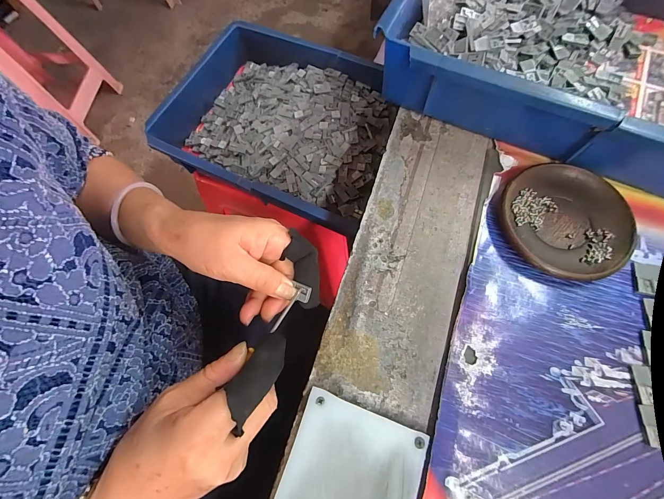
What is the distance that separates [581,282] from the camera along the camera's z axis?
27.4cm

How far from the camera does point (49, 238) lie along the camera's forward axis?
0.183 m

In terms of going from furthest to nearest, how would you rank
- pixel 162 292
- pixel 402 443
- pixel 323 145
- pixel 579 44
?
pixel 323 145
pixel 579 44
pixel 162 292
pixel 402 443

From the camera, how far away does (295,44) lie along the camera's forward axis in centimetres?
54.0

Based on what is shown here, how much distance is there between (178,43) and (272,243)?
64.61 inches

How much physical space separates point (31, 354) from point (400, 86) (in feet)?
1.184

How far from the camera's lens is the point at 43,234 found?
0.591 feet

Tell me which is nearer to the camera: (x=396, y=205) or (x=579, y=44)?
(x=396, y=205)

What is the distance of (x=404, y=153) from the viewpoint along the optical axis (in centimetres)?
32.7

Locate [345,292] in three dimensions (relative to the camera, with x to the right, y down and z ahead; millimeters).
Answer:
(12, 38, 277)

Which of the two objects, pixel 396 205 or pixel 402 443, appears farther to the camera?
pixel 396 205

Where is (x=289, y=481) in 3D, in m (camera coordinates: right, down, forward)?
(-0.031, 0.166, 0.221)

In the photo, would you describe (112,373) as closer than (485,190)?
Yes

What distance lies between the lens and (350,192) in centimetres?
47.4

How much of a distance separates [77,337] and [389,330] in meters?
0.221

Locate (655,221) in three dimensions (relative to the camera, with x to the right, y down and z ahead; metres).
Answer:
(0.309, -0.027, 0.294)

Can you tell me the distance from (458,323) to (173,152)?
451 millimetres

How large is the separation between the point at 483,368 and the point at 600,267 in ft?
0.447

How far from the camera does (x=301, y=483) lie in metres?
0.220

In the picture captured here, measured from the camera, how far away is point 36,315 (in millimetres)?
177

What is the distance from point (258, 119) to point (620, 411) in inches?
21.92

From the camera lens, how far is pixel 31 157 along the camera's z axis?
17.7 cm

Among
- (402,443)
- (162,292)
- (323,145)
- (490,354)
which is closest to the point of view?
(402,443)
